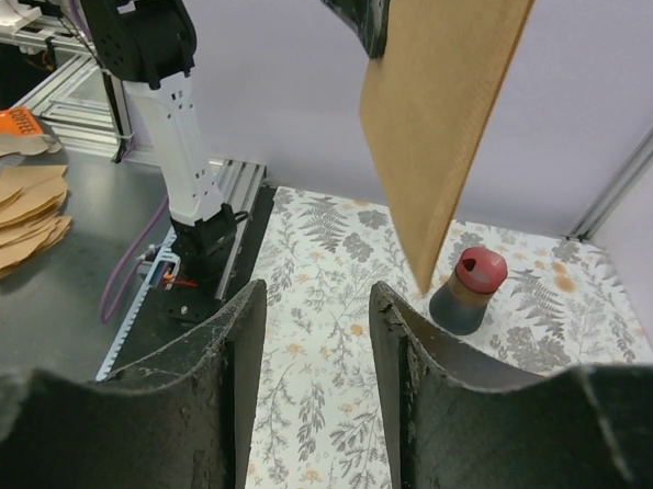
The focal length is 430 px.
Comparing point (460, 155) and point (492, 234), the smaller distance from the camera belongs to point (460, 155).
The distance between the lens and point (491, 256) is 66.0cm.
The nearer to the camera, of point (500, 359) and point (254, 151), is point (500, 359).
